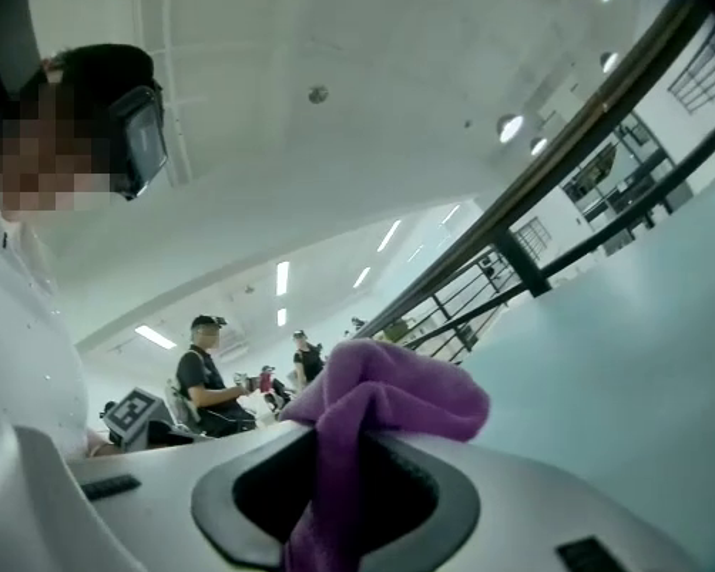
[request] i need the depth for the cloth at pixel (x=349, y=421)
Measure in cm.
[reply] 8.9 centimeters
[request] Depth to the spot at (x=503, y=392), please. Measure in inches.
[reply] 9.4 inches
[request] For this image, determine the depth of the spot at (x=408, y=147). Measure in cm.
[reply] 335.5 centimeters
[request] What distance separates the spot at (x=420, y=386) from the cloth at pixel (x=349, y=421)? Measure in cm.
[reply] 4.3 centimeters
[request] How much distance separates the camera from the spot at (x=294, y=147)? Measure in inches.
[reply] 103.0 inches
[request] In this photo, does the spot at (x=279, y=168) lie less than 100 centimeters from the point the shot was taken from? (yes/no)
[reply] No
